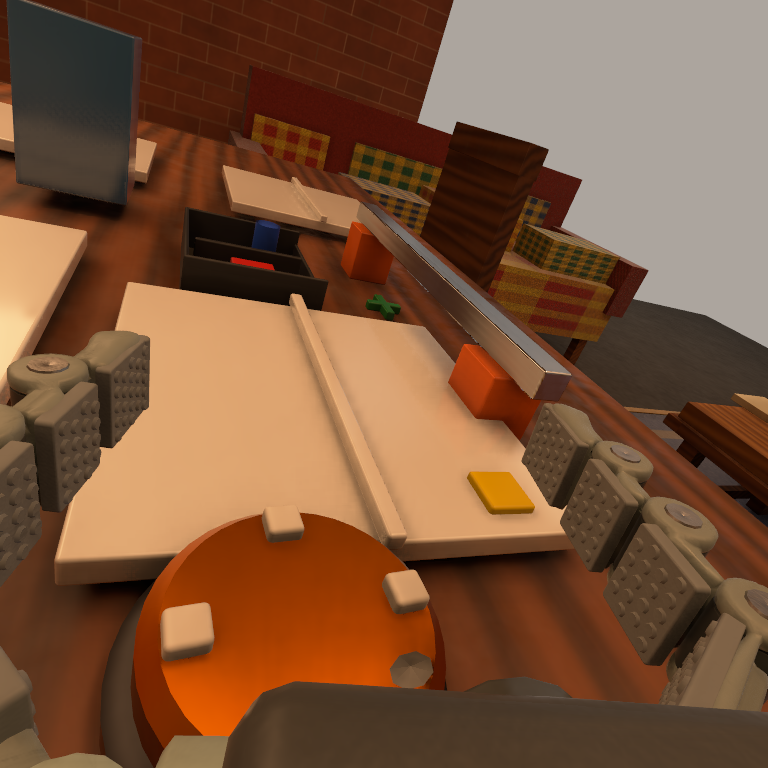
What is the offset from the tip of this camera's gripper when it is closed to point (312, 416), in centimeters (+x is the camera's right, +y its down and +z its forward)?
(-3.3, 1.4, 14.5)

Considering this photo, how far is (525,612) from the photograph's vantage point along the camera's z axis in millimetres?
247

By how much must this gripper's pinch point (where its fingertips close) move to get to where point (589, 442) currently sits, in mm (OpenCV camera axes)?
(65, 10, -16)

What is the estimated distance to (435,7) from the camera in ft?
9.28

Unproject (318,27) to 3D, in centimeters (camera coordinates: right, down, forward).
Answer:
(-35.9, -195.4, 270.9)

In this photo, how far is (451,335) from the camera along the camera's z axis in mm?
556

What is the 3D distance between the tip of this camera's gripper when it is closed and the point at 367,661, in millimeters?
84

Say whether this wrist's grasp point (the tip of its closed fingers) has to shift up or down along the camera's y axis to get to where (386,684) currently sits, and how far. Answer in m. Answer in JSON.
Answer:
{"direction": "down", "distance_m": 0.088}

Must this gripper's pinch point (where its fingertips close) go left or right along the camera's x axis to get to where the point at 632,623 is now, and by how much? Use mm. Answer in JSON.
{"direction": "right", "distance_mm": 61}

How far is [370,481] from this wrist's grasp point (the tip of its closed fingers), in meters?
0.10

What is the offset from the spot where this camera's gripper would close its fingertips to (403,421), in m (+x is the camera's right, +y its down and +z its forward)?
(0.022, 0.018, 0.171)

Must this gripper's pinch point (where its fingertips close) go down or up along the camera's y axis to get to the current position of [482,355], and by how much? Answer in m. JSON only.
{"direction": "up", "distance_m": 0.027}

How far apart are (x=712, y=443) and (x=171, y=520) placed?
170.7 centimetres

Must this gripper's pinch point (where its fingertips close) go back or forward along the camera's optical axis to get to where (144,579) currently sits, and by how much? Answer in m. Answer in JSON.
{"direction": "forward", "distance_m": 0.041}

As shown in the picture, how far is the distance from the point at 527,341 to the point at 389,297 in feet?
0.93

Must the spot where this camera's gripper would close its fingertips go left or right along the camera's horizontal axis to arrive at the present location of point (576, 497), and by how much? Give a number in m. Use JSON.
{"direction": "right", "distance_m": 0.060}

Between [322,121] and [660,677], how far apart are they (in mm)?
2729

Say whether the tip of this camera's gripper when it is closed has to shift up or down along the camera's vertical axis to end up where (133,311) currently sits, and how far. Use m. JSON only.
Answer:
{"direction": "up", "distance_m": 0.055}

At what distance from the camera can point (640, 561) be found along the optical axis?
0.10m

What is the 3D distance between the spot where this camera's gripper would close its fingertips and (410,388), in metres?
0.21
